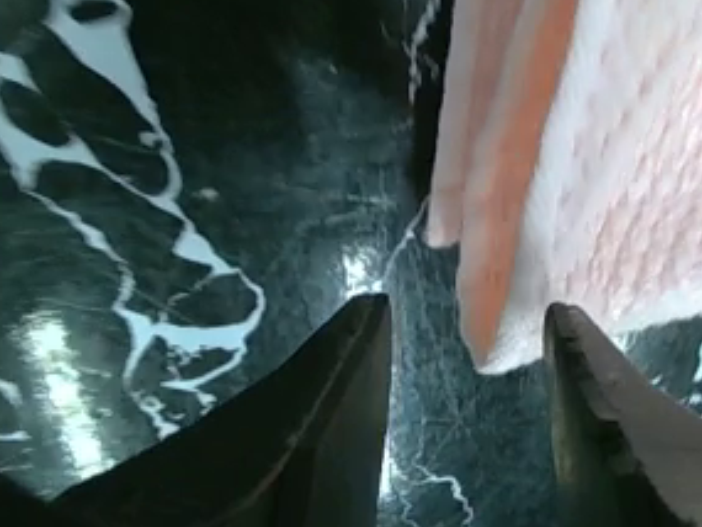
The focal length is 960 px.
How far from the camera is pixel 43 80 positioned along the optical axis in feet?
0.490

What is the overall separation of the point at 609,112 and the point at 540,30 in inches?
0.79

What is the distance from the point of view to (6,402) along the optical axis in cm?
18.9

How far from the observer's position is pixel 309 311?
19.1 centimetres

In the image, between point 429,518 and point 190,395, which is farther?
point 429,518

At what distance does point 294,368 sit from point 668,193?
0.291ft

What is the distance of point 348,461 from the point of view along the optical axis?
0.103 metres

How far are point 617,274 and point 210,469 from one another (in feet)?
0.379

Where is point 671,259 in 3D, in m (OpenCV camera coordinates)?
(0.061, -0.001, 0.179)

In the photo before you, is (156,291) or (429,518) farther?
(429,518)

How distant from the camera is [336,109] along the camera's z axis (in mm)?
163

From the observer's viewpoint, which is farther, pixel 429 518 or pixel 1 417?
pixel 429 518

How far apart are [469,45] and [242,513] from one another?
0.107 metres

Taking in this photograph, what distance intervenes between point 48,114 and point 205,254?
0.125 feet

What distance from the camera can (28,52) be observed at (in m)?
0.146

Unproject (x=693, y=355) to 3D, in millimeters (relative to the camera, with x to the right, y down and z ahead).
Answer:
(84, 23, 230)

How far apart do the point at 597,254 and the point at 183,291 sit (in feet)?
0.250

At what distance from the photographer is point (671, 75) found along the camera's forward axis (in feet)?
0.496

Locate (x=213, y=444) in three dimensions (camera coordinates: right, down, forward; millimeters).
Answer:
(-12, 16, 89)

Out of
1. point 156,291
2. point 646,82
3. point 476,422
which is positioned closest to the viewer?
point 646,82

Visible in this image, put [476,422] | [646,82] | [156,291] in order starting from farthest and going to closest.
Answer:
[476,422]
[156,291]
[646,82]

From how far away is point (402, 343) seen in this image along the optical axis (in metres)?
0.203

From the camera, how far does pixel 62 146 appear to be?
15.7 centimetres
